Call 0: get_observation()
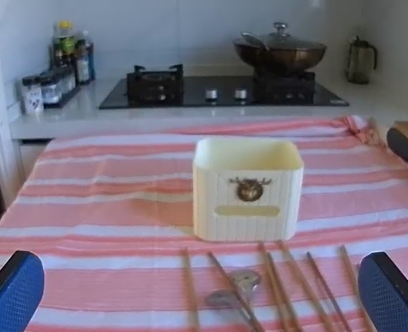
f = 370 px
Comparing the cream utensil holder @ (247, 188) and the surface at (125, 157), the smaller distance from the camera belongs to the cream utensil holder @ (247, 188).
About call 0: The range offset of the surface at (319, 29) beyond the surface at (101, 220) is 817 millimetres.
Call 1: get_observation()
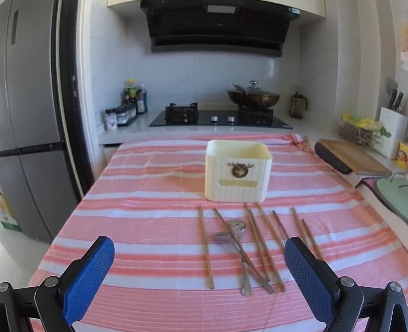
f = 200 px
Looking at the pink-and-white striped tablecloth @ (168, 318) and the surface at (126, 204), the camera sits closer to the pink-and-white striped tablecloth @ (168, 318).
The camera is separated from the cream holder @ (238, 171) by 463 millimetres.
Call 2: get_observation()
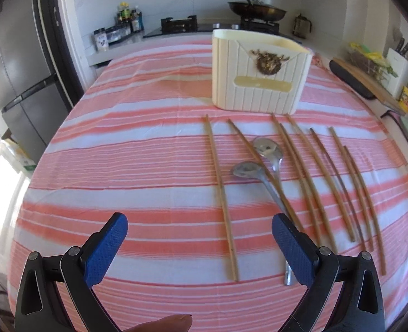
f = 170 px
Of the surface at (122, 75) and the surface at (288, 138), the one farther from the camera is the surface at (122, 75).
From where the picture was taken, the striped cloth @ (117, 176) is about 201 millimetres away.
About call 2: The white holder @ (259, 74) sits 218 millimetres from the camera.
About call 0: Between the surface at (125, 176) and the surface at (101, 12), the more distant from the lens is the surface at (101, 12).
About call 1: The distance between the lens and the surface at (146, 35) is 1172 millimetres.
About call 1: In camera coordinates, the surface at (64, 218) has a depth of 1021 millimetres.
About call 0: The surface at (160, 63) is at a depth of 1465 millimetres.
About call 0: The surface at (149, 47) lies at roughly 1436 millimetres from the camera.
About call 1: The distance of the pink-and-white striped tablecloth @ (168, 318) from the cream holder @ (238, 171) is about 339 millimetres.
